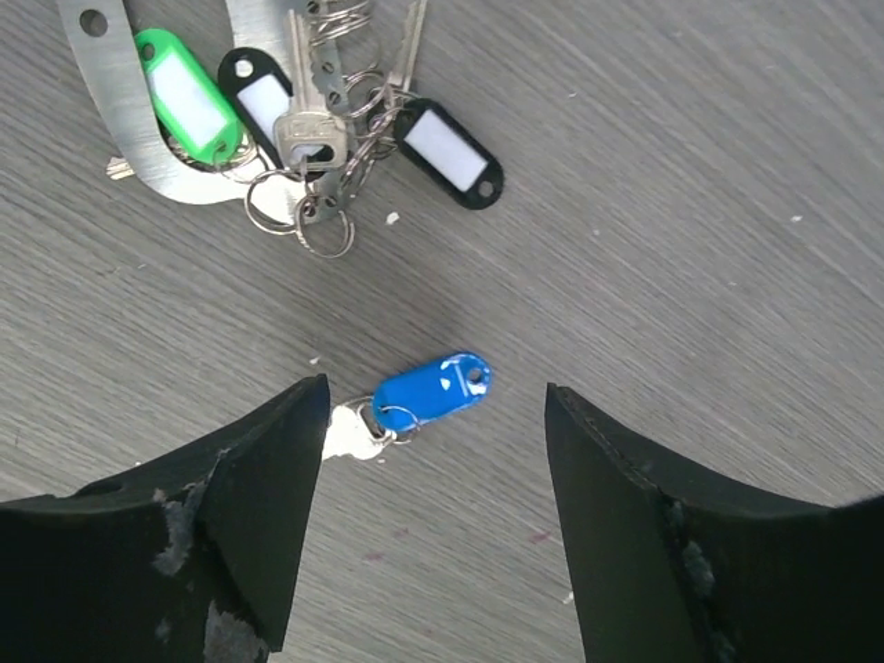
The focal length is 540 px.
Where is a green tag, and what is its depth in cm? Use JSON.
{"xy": [191, 107], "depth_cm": 18.0}
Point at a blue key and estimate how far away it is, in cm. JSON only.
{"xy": [431, 392], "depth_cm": 21.2}
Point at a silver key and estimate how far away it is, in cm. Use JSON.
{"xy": [308, 130], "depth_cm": 19.0}
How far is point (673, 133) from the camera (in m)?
0.214
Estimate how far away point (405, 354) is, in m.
0.213
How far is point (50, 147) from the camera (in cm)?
18.2
